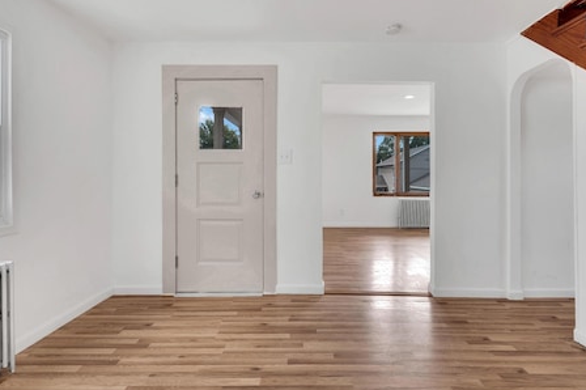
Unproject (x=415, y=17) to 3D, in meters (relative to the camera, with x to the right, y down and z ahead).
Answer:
(1.01, -1.46, 3.12)

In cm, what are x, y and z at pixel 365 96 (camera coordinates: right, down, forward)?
(124, -168, 651)

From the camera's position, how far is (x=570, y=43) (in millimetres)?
2480

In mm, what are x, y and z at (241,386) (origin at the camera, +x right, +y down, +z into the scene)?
(-285, 1067, 2217)

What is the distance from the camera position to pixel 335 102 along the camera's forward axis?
7.20m

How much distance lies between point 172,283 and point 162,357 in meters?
1.40

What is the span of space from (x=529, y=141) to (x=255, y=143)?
2681 millimetres

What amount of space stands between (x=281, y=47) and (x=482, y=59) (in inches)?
77.7

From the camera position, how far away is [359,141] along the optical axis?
901 cm

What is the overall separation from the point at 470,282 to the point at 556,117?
5.98 ft

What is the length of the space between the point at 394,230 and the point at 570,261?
4817 millimetres

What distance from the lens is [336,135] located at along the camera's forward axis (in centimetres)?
896

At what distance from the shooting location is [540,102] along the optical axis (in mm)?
3700

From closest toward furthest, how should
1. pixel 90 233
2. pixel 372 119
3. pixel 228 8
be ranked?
pixel 228 8 → pixel 90 233 → pixel 372 119

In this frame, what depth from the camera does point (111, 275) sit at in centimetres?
393

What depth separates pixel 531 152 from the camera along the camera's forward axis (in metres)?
3.71

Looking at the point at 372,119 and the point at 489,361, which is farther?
the point at 372,119

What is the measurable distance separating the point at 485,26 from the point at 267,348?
318 centimetres

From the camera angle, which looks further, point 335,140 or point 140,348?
point 335,140

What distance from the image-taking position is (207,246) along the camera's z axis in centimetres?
395

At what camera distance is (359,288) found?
13.4 feet

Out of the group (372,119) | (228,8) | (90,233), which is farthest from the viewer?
(372,119)

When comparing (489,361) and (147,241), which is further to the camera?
(147,241)
